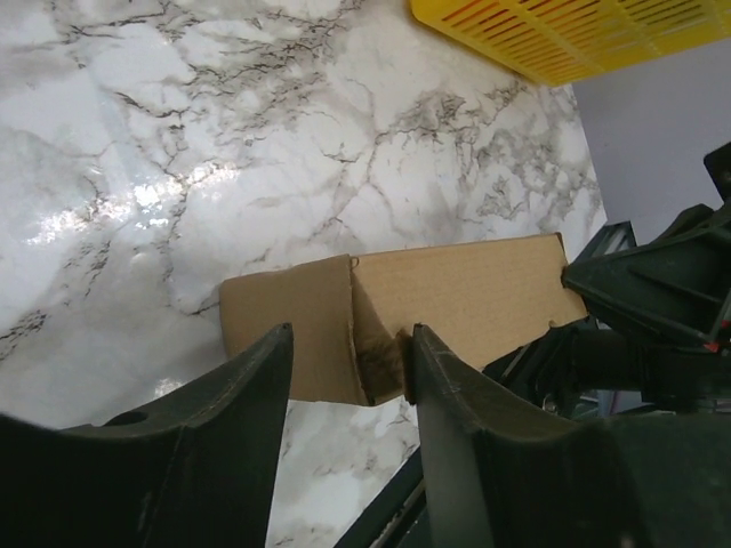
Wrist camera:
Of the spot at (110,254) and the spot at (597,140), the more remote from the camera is the spot at (597,140).
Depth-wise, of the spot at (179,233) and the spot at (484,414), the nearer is the spot at (484,414).
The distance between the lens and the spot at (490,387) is 9.1cm.
